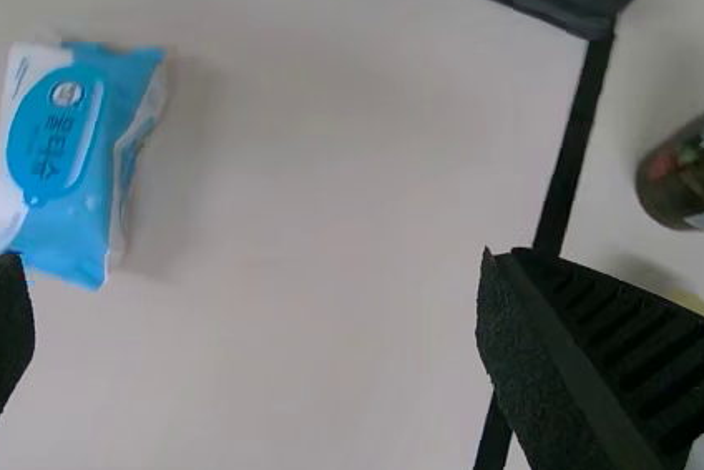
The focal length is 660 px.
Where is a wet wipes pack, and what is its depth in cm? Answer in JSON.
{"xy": [80, 103], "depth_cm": 34.1}
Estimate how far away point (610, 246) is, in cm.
42.7
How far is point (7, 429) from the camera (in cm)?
35.5
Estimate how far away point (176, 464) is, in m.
0.362
